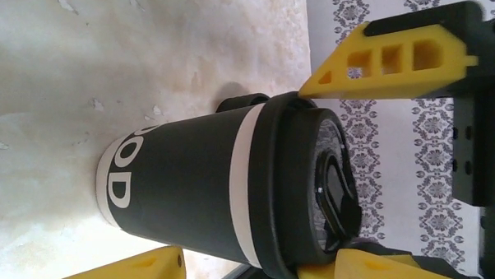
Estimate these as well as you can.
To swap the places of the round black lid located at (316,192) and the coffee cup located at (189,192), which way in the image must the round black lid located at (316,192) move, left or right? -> Left
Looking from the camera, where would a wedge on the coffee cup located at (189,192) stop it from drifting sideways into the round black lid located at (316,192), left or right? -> Right
